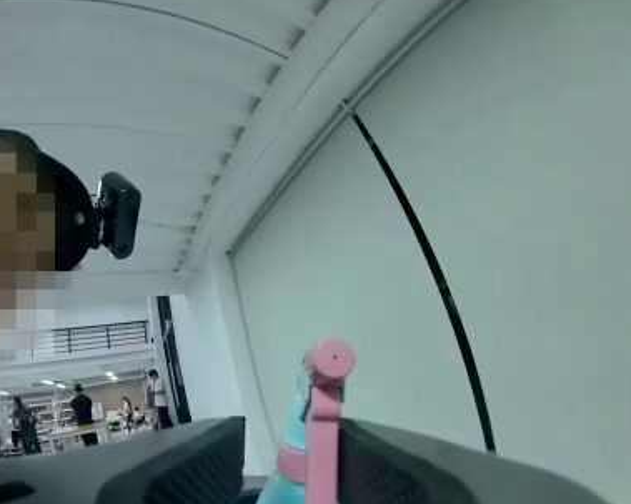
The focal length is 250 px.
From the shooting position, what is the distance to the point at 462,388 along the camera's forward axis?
0.859 meters

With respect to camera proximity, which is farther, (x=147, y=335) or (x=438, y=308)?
(x=147, y=335)

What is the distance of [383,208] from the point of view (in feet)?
3.958

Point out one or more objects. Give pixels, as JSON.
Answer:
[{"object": "pink trigger", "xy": [320, 453]}]

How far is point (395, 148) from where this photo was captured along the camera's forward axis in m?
1.166

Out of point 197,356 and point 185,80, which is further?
point 197,356

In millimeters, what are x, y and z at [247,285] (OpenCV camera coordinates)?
(-616, 294, 2196)

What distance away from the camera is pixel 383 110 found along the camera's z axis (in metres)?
1.210

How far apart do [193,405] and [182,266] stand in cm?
218.1

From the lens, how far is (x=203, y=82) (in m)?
1.277

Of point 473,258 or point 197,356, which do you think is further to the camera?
point 197,356

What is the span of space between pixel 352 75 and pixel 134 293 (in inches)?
125.30

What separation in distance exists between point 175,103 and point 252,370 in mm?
2137

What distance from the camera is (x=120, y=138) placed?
1318 mm

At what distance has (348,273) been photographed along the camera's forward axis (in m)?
1.344

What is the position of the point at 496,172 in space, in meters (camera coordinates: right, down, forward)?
(0.667, -0.311, 0.840)

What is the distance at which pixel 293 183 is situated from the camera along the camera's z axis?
5.634ft

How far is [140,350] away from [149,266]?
3573 mm
